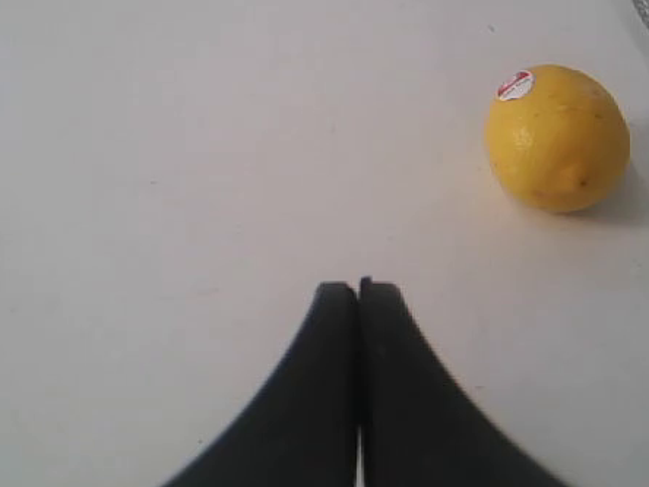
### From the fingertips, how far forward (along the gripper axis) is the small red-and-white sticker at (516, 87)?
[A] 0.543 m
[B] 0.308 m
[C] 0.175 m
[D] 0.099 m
C

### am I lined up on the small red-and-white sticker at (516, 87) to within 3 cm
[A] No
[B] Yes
A

